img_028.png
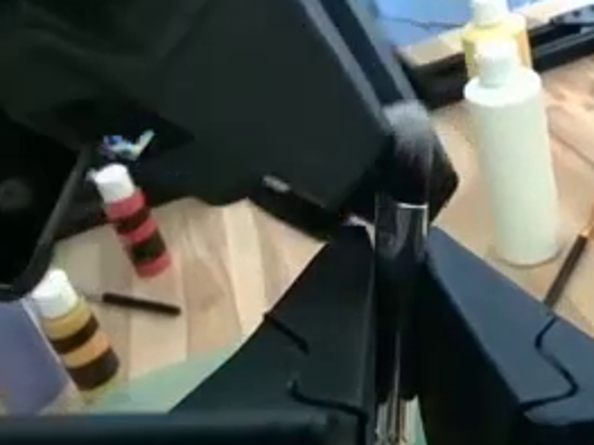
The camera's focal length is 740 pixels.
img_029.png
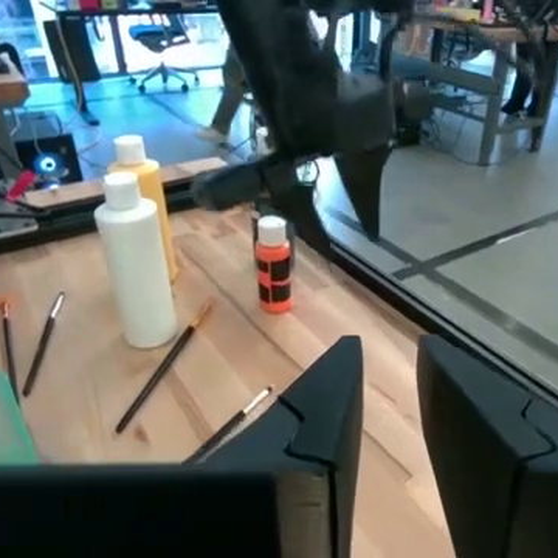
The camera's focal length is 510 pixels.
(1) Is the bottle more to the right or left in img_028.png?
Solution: Right.
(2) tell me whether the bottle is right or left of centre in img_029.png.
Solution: Left.
